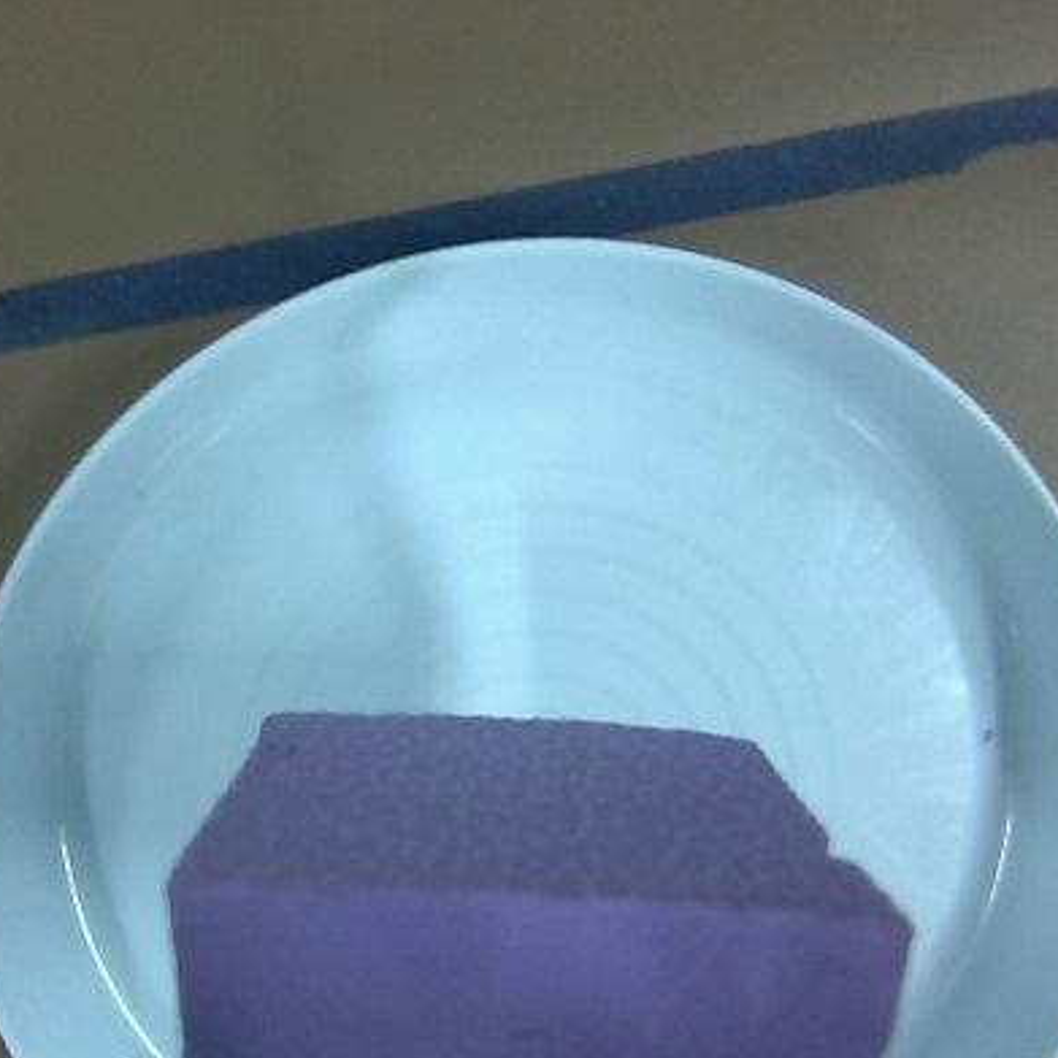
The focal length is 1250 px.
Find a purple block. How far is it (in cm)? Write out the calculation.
Pixel: (529, 913)
Edge pixels: (177, 961), (907, 961)
Span in pixels = 907 - 177 = 730 px
Actual span ~ 6.0 cm
Distance = focal length * actual span / span in pixels = 1250 * 6.0 / 730 = 10.3 cm
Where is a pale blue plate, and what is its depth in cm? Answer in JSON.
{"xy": [556, 507], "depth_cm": 20.7}
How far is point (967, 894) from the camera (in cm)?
21.9
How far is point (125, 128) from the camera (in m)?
0.196
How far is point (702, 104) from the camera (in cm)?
19.7
